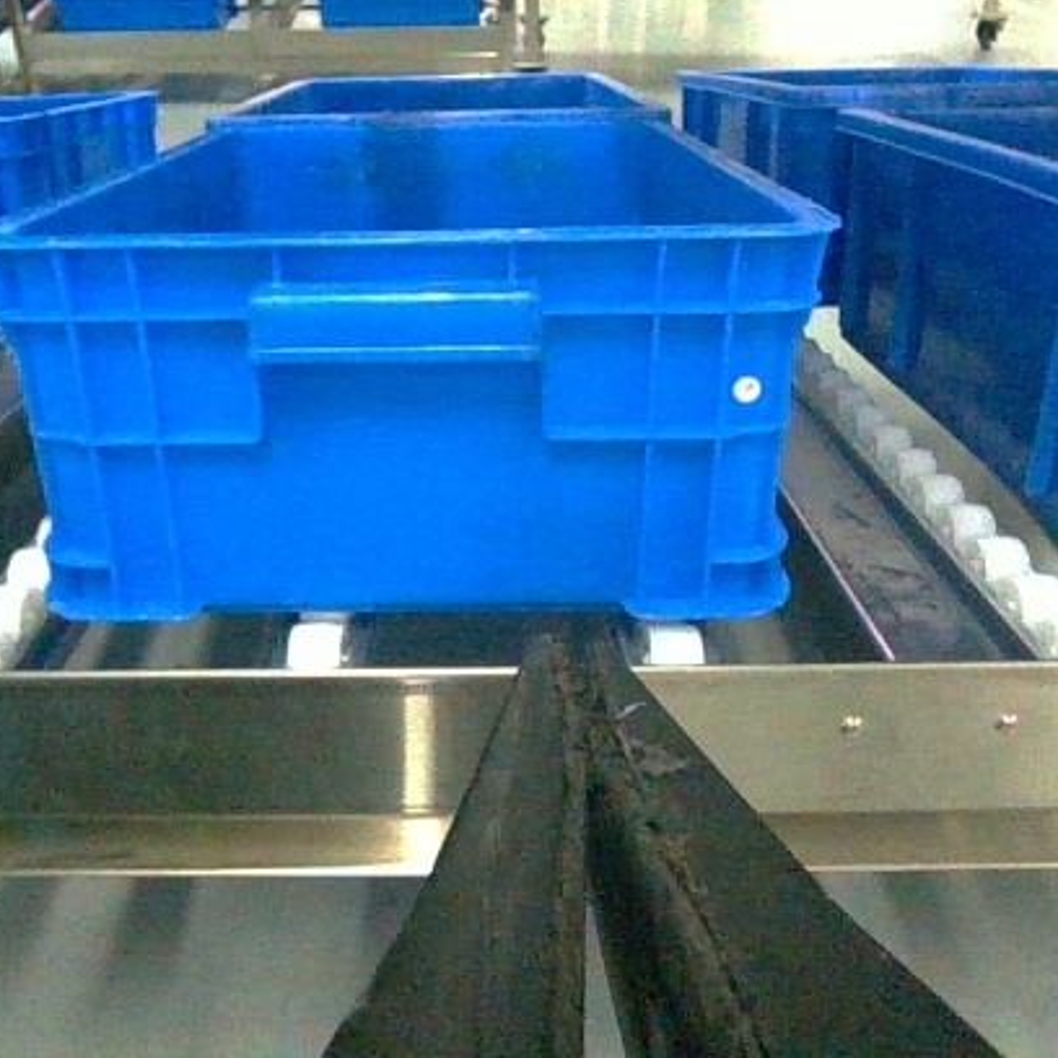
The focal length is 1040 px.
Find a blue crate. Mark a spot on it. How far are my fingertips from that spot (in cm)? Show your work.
Where the fingertips would meet: at (546, 693), depth ≈ 10.1 cm
Blue crate: at (447, 359), depth ≈ 36.6 cm
Forward = object depth - fingertip depth = 36.6 - 10.1 = 26.5 cm
Right of the fingertips ≈ -1.1 cm
Down from the fingertips ≈ -5.8 cm
Distance = sqrt(forward^2 + right^2 + down^2) = sqrt(26.5^2 + (-1.1)^2 + (-5.8)^2) = 27.1 cm
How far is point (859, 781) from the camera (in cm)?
37.3
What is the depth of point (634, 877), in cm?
7.5
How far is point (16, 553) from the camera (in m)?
0.509
